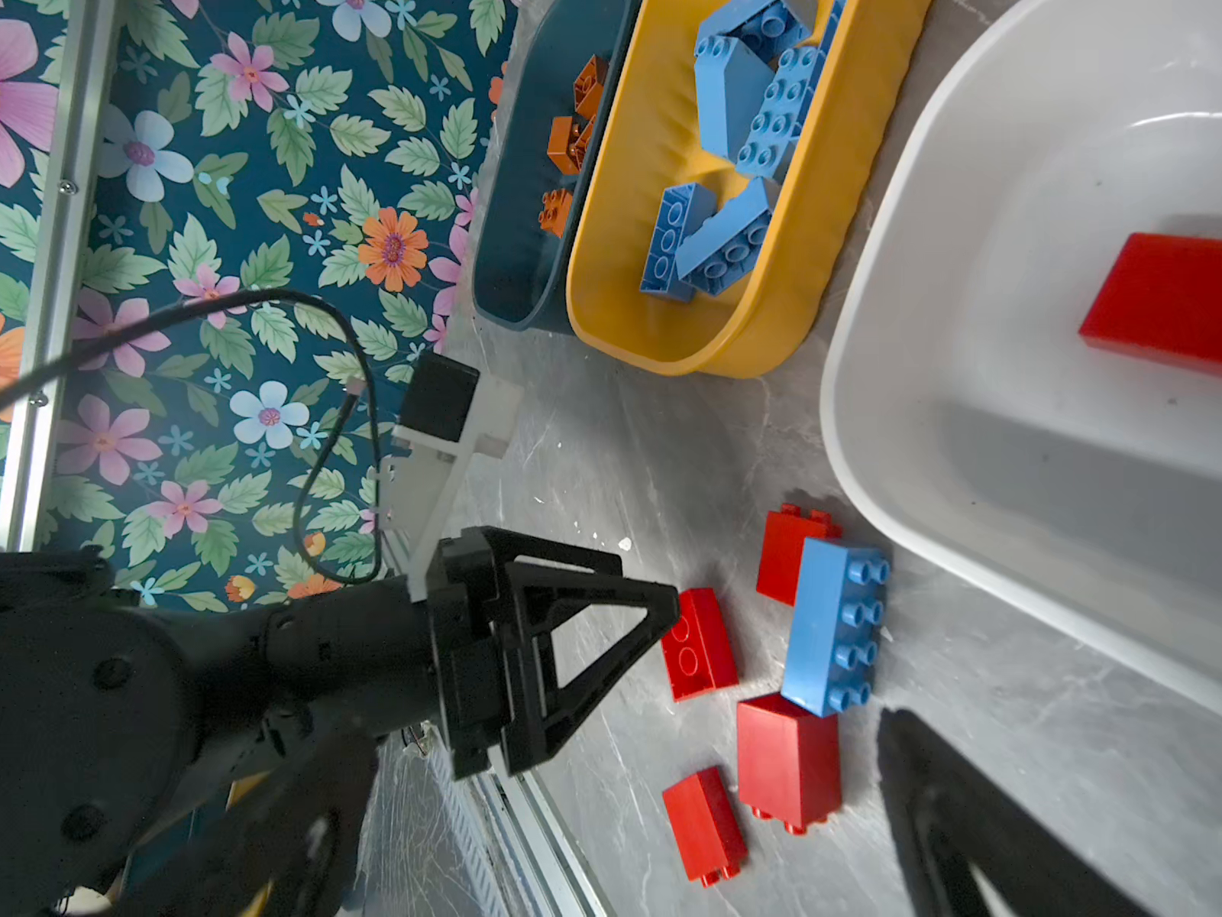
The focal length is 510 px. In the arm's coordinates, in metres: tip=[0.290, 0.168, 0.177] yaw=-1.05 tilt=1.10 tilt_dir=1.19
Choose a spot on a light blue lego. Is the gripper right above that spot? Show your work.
Light blue lego: at (842, 575)
Going straight down, the gripper lands at: (951, 683)
Gap right in the picture: about -0.023 m
Gap up in the picture: about 0.037 m
Picture right, in the arm's axes = (cos(yaw), sin(yaw)) = (cos(-1.05), sin(-1.05)) = (0.498, -0.867)
Picture up, in the arm's axes = (-sin(yaw), cos(yaw)) = (0.867, 0.498)
Move = gap right * picture right + gap up * picture up = -0.023 * (0.498, -0.867) + 0.037 * (0.867, 0.498) = (0.021, 0.038) m
Target = tip + move = (0.290, 0.168) + (0.021, 0.038) = (0.311, 0.206) m
Length of the move = sqrt(0.021^2 + 0.038^2) = 0.043 m
Lined up (within 0.02 m)? 0.043 >= 0.02, so no
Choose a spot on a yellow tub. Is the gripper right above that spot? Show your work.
Yellow tub: at (735, 332)
Going straight down, the gripper lands at: (951, 683)
Gap right in the picture: about -0.037 m
Gap up in the picture: about 0.131 m
Picture right, in the arm's axes = (cos(yaw), sin(yaw)) = (cos(-1.05), sin(-1.05)) = (0.498, -0.867)
Picture up, in the arm's axes = (-sin(yaw), cos(yaw)) = (0.867, 0.498)
Move = gap right * picture right + gap up * picture up = -0.037 * (0.498, -0.867) + 0.131 * (0.867, 0.498) = (0.095, 0.097) m
Target = tip + move = (0.290, 0.168) + (0.095, 0.097) = (0.385, 0.265) m
Length of the move = sqrt(0.095^2 + 0.097^2) = 0.136 m
Lined up (within 0.02 m)? 0.136 >= 0.02, so no
